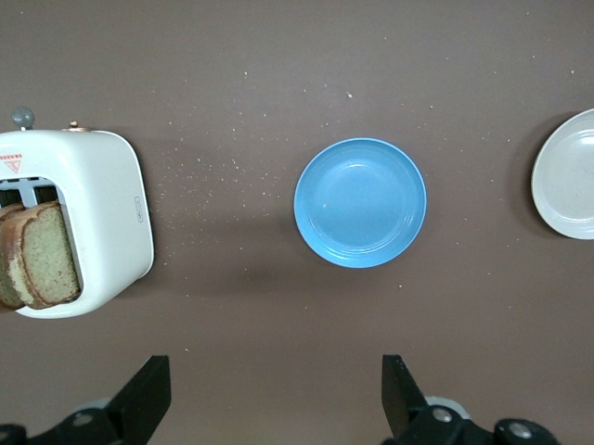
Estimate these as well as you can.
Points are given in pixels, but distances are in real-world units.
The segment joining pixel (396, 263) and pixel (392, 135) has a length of 20.3cm.
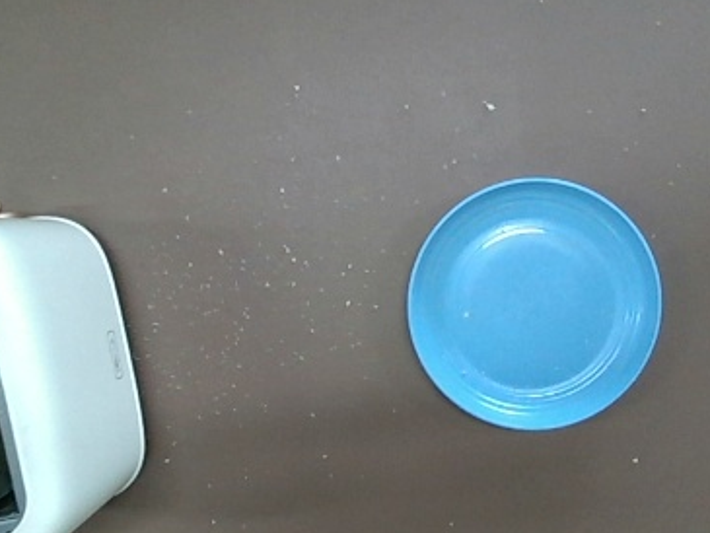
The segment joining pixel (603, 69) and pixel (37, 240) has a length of 44.3cm.
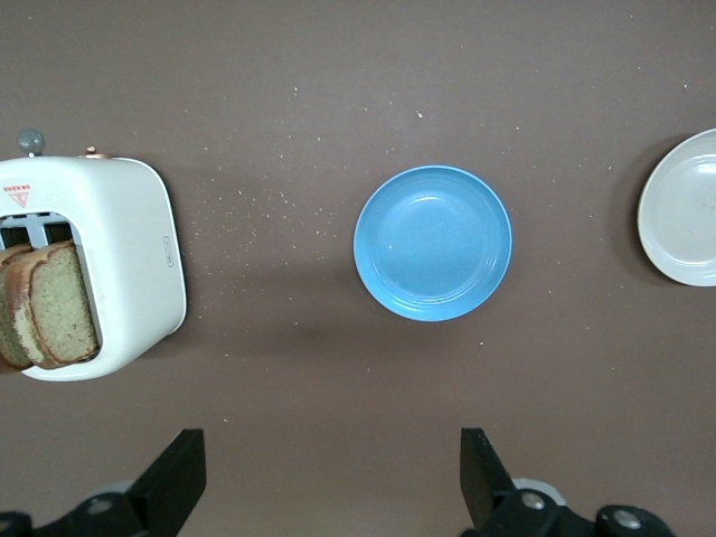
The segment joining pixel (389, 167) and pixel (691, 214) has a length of 38.1cm.
